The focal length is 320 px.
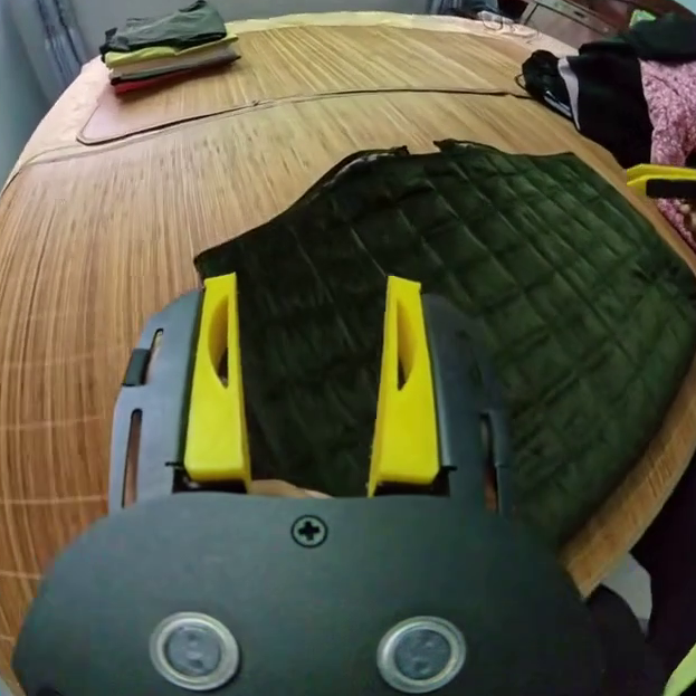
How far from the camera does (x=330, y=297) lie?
23.6 cm

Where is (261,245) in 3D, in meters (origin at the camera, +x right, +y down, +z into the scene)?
(-0.071, -0.084, 0.246)

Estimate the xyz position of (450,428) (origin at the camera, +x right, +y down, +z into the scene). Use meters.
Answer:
(0.026, 0.021, 0.078)

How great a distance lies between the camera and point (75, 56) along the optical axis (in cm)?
65.5

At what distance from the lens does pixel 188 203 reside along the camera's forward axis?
280mm

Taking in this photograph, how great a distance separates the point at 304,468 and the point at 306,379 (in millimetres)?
58

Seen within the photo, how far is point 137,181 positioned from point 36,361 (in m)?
0.242

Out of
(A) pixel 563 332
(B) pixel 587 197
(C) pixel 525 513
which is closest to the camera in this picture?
(C) pixel 525 513

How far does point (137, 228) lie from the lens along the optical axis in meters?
0.263

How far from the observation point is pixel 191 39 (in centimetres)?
37.5

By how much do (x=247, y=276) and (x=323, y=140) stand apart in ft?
0.776

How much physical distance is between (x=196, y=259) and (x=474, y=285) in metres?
0.241

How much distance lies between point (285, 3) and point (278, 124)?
1553 millimetres

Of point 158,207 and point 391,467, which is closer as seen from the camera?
point 391,467

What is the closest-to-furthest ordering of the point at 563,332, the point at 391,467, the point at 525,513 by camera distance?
the point at 391,467, the point at 525,513, the point at 563,332

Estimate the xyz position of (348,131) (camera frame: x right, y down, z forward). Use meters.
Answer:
(0.007, -0.284, 0.354)

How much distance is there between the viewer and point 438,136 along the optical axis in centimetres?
37.2

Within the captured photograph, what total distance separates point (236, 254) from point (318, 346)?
109 millimetres

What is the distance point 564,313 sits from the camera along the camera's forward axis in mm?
244

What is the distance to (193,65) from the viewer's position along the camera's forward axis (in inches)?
16.28

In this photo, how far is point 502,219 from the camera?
0.906 feet

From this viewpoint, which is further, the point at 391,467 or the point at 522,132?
the point at 522,132

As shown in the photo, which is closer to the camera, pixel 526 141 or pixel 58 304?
pixel 58 304
